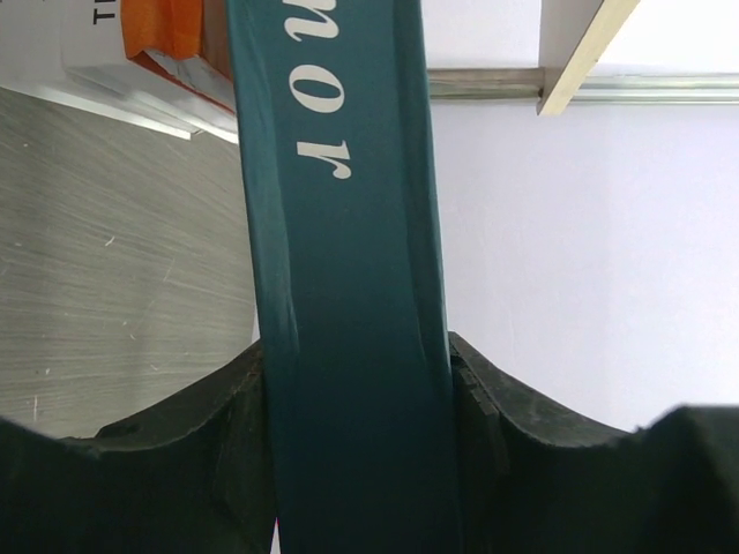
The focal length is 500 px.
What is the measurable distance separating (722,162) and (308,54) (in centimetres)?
79.1

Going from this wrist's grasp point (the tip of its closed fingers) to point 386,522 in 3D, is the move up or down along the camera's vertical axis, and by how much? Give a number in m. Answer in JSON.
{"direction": "down", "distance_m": 0.033}

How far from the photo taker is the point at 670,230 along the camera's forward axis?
69.2 centimetres

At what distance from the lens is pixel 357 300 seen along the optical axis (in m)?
0.104

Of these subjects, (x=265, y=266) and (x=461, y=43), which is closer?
(x=265, y=266)

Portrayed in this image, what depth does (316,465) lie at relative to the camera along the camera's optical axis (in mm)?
103

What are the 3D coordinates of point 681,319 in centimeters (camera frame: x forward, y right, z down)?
(67.3, 42.6, 5.8)

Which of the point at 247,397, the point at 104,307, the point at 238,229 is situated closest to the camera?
the point at 247,397

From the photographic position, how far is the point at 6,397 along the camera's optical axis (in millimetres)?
313

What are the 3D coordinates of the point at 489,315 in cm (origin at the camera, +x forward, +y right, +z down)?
(70.7, 16.9, 5.5)

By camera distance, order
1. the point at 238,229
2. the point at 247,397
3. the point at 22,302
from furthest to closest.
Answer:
the point at 238,229, the point at 22,302, the point at 247,397

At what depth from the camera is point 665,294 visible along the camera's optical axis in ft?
2.233

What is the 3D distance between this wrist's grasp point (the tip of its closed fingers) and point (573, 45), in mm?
212

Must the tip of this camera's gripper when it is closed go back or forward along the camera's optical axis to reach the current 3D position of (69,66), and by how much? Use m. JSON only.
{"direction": "forward", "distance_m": 0.064}

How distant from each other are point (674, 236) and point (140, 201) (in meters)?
0.677

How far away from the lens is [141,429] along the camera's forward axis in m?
0.074

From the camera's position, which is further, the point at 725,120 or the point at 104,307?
the point at 725,120

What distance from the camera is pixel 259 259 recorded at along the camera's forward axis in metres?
0.102

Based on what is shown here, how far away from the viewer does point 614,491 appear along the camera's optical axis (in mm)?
46

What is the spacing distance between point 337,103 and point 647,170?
2.415 ft

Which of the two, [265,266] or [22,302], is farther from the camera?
[22,302]

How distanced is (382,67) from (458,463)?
87 millimetres

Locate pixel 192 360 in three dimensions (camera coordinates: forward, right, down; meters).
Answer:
(0.547, -0.195, 0.092)

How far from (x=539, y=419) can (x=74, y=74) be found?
23.9 cm

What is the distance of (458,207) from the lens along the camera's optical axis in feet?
2.413

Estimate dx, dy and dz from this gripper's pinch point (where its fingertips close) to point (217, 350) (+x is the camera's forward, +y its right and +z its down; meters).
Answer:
(0.456, -0.183, 0.070)

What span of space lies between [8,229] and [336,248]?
30.3 cm
